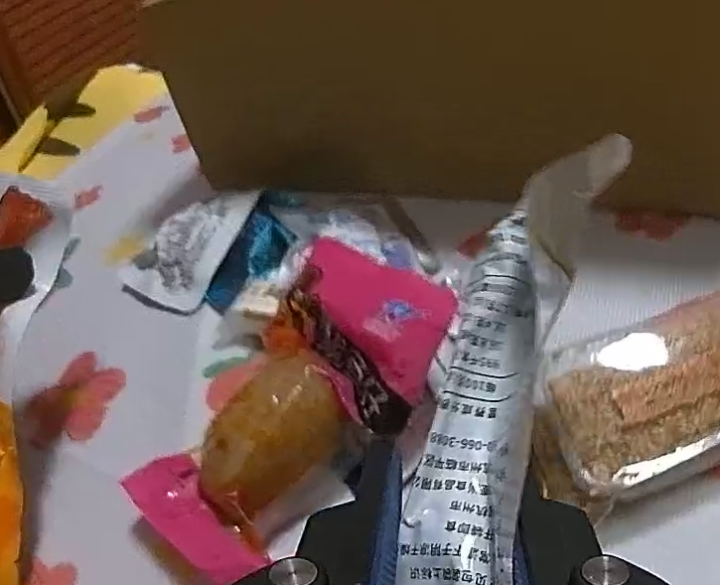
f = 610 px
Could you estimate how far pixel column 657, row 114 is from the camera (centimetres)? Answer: 20.6 centimetres
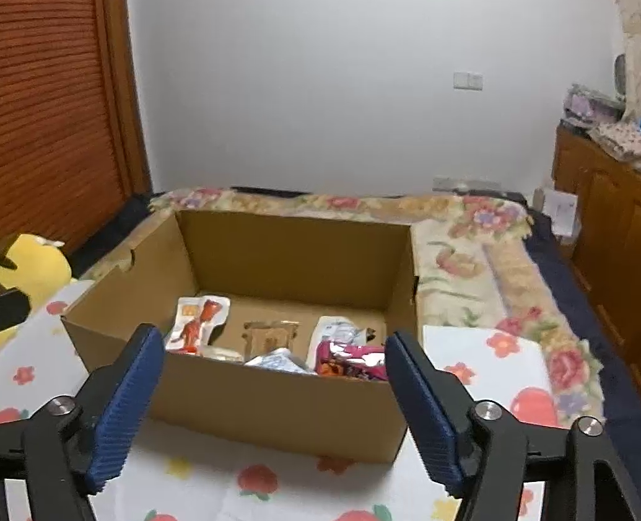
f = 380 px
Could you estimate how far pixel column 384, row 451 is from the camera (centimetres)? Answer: 29.3 centimetres
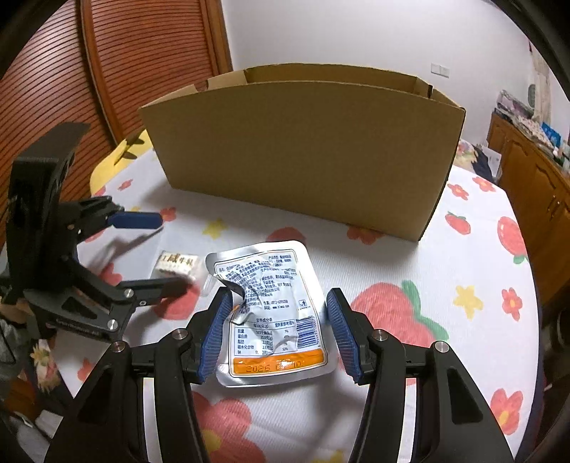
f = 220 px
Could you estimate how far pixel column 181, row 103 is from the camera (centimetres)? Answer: 15.6 centimetres
